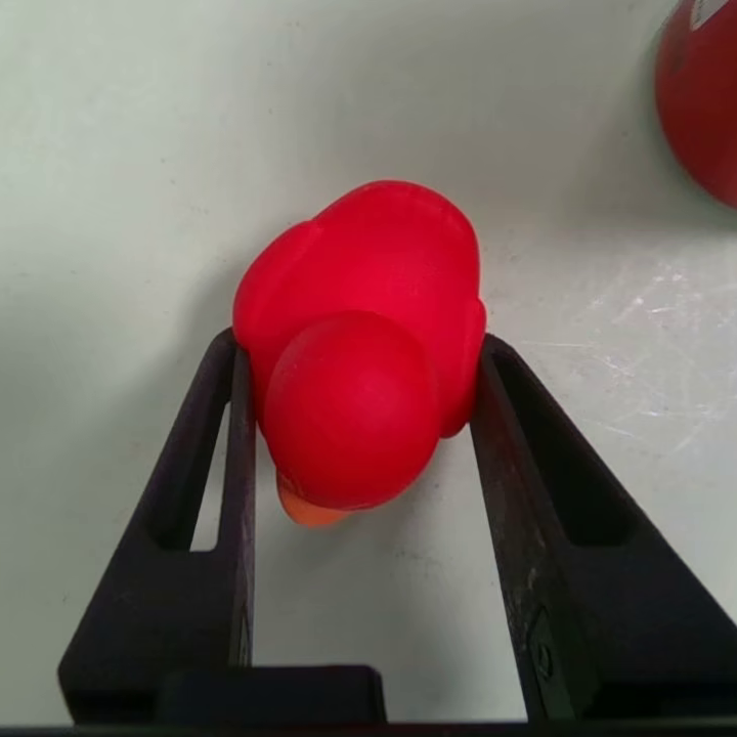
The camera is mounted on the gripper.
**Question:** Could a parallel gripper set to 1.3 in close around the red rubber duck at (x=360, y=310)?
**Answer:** nope

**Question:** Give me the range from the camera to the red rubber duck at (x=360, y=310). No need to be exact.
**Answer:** I'd say 12 cm.

